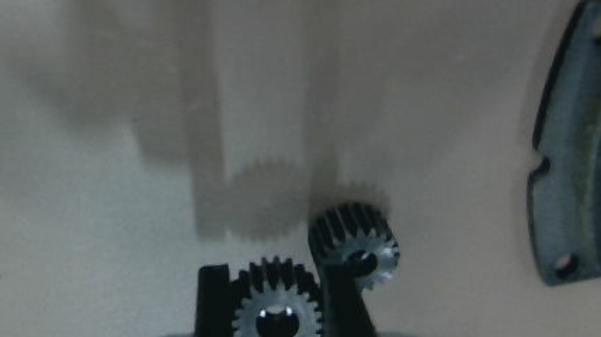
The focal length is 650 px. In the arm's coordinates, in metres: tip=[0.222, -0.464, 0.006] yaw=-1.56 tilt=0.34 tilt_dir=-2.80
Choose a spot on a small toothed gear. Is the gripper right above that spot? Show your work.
Small toothed gear: pixel (278, 322)
Where the gripper would land: (274, 306)
Offset right in the picture: about 0.000 m
Offset up in the picture: about -0.001 m
Picture right, in the arm's axes = (cos(yaw), sin(yaw)) = (cos(-1.56), sin(-1.56)) = (0.011, -1.000)
Picture up, in the arm's axes = (-sin(yaw), cos(yaw)) = (1.000, 0.011)
Move = offset right * picture right + offset up * picture up = 0.000 * (0.011, -1.000) + (-0.001) * (1.000, 0.011) = (-0.001, 0.000) m
Target = tip + move = (0.222, -0.464) + (-0.001, 0.000) = (0.221, -0.464) m
Distance to move = sqrt((-0.001)^2 + 0.000^2) = 0.001 m
Lined up (within 0.02 m)? 0.001 < 0.02, so yes
